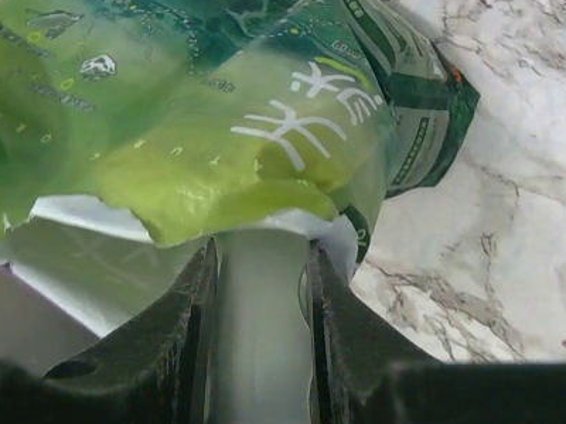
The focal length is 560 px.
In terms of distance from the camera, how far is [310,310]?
4.74 inches

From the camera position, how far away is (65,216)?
0.152 metres

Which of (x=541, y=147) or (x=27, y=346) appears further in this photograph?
(x=27, y=346)

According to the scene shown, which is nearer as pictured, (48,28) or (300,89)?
(300,89)

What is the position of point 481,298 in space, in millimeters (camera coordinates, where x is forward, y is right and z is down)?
(329, 118, 51)

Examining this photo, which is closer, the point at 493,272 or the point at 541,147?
the point at 541,147

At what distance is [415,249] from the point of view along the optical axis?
0.344 meters

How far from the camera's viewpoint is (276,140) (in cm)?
16.0

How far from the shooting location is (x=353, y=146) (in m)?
0.174

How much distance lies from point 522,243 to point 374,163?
0.164m

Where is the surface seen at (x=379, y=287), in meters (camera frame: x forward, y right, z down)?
(0.366, 0.063, 0.049)

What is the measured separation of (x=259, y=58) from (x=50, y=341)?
50.8 centimetres

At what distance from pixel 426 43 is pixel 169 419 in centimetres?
25.4

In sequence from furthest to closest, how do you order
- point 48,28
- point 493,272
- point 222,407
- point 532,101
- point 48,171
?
point 493,272 > point 532,101 > point 48,28 > point 48,171 > point 222,407

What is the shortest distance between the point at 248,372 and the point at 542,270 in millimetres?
246

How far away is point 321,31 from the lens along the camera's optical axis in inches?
8.02

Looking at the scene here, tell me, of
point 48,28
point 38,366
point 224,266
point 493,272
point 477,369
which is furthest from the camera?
point 38,366

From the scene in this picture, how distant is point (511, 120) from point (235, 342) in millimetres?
234

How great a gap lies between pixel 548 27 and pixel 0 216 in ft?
0.848

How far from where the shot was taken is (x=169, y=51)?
191 mm

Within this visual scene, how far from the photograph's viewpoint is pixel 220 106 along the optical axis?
17.2 cm

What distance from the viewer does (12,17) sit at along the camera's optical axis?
0.676 feet

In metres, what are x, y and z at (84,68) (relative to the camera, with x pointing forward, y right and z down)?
(0.189, -0.068, -0.049)
